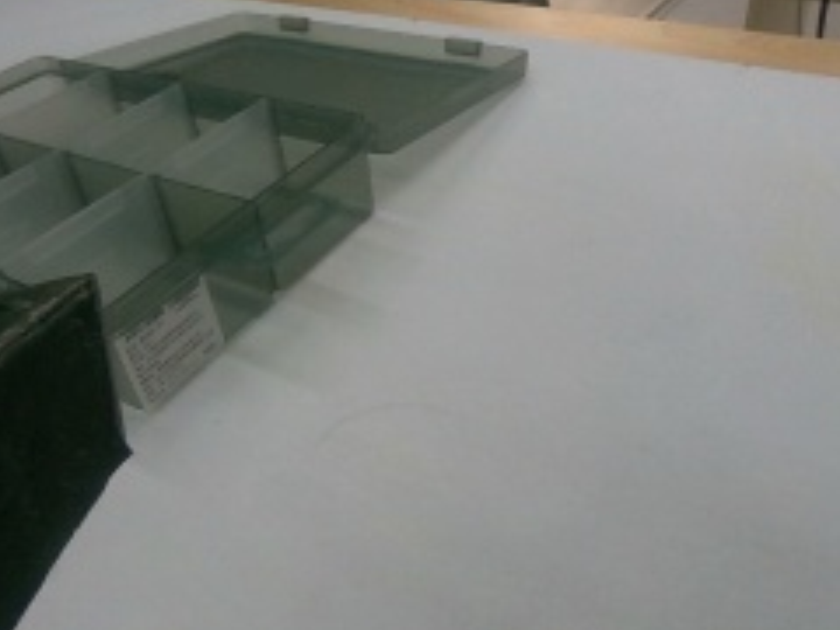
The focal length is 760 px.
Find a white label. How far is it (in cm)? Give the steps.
Position in the image: (169, 344)
Edges: (127, 376), (214, 318)
Span in the image = sqrt((214 - 127)**2 + (376 - 318)**2) = 105 px
Real span ~ 3.3 cm
Depth = focal length * real span / span in the image = 760 * 3.3 / 105 = 23.9 cm
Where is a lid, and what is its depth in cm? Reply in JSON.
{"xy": [400, 78], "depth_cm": 40.8}
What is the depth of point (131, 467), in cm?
22.0
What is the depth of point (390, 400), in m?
0.232
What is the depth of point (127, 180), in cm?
27.3
